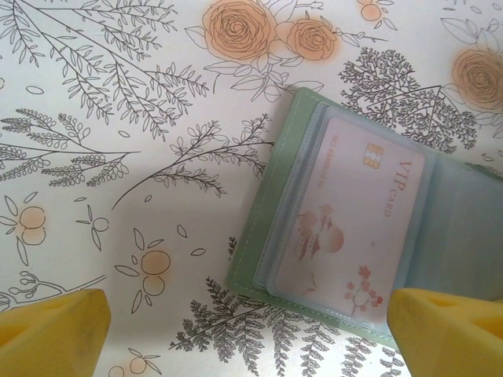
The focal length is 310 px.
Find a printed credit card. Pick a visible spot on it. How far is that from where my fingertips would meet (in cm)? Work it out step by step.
Where the fingertips would meet: at (260, 300), depth ≈ 9.4 cm
Printed credit card: at (341, 258), depth ≈ 14.2 cm
Ahead = object depth − fingertip depth = 14.2 − 9.4 = 4.8 cm
Right of the fingertips ≈ 3.9 cm
Down from the fingertips ≈ -0.2 cm
Straight-line distance = √(ahead² + right² + down²) = √(4.8² + 3.9² + (-0.2)²) = 6.2 cm
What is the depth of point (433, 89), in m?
0.176
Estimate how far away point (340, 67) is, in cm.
17.0
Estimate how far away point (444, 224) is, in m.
0.153
